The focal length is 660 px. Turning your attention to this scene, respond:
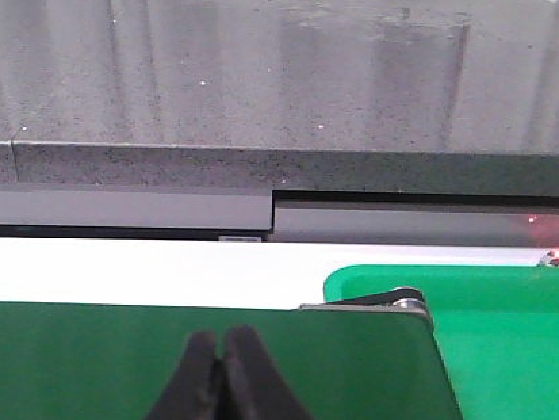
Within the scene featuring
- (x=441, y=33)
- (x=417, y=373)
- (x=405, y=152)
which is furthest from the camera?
(x=441, y=33)

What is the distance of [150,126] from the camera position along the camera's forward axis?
590 mm

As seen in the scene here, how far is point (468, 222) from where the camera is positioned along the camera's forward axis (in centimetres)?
61.7

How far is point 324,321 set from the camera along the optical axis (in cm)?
39.9

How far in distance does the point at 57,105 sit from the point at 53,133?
0.241 feet

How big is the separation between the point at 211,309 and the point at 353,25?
643mm

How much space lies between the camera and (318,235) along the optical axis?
0.619 m

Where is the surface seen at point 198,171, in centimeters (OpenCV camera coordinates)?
(-7.0, -3.3, 56.6)

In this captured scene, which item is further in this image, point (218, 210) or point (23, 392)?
point (218, 210)

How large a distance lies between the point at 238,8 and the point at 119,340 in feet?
2.443

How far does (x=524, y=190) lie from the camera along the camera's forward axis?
591 millimetres

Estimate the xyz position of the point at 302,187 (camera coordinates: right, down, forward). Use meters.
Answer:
(0.020, -0.019, 0.580)

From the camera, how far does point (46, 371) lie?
349 mm

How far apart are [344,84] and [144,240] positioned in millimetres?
277

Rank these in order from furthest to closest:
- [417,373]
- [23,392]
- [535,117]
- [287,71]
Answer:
[287,71] > [535,117] > [417,373] > [23,392]

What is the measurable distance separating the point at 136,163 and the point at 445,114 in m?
0.297

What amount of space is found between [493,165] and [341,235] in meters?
0.141

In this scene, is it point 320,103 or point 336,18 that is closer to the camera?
point 320,103

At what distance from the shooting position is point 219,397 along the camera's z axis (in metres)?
0.089

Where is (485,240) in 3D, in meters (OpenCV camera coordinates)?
(0.185, 0.027, 0.624)

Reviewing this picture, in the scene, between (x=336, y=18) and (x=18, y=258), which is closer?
(x=18, y=258)

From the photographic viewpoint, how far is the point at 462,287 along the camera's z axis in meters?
0.524

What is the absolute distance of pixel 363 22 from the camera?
960 millimetres
